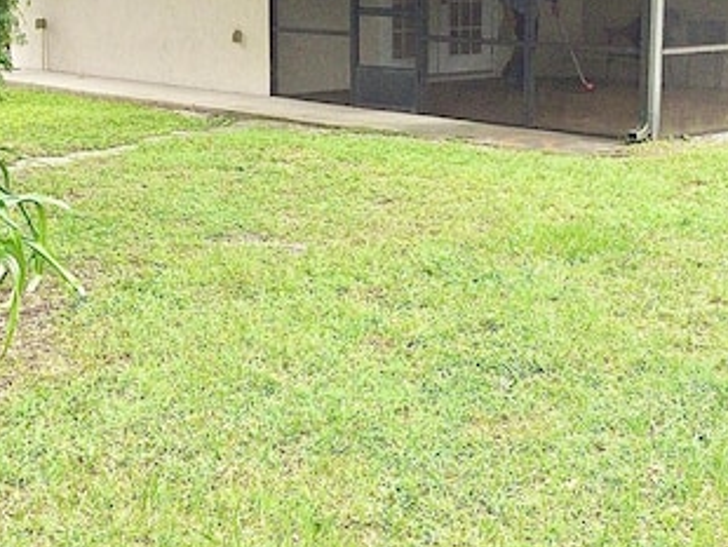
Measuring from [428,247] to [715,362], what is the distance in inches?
74.6

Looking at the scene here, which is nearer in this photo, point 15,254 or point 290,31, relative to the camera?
point 15,254

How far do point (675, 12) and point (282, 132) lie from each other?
4.75 metres

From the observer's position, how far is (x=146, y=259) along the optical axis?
591 cm

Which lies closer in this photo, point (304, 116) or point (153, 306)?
point (153, 306)

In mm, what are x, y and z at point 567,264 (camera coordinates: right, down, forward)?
(912, -42, 5758)

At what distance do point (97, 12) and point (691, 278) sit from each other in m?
10.7

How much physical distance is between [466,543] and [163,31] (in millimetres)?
11425

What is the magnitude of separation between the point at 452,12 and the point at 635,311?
30.3 feet

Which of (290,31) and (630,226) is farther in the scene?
(290,31)

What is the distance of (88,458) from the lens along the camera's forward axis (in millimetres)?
3738

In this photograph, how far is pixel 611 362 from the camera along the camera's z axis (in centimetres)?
446

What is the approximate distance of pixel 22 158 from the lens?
8.79 meters

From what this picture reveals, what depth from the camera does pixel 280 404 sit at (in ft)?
13.5

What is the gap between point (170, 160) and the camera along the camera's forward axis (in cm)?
855

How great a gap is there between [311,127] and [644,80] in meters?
2.82

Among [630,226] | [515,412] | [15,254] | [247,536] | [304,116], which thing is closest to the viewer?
[247,536]

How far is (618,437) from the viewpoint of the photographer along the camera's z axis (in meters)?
3.82

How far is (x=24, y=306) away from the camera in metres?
5.24

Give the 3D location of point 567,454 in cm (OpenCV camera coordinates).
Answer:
(58, 52, 371)

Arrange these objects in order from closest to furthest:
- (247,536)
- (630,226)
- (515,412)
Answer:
1. (247,536)
2. (515,412)
3. (630,226)

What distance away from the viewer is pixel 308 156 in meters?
8.70

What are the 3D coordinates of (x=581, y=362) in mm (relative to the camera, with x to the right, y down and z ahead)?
(751, 307, 4458)
